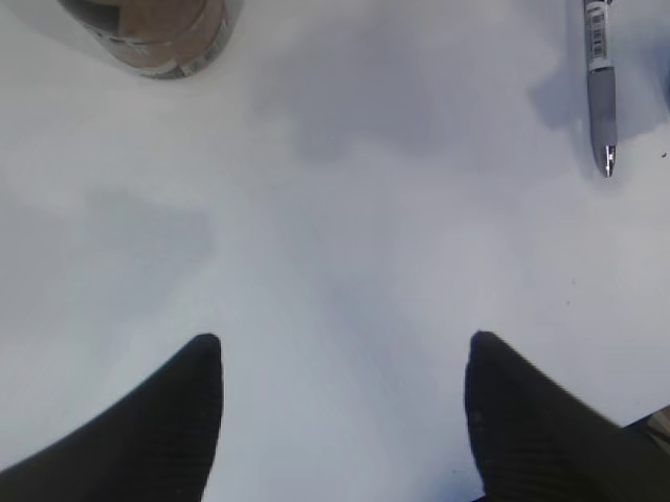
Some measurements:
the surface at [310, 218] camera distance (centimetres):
26.1
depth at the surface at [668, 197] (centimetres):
28.2
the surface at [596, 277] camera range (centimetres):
27.9
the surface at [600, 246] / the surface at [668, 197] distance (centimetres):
4.7
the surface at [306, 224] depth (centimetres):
26.1
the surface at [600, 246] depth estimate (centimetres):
27.9
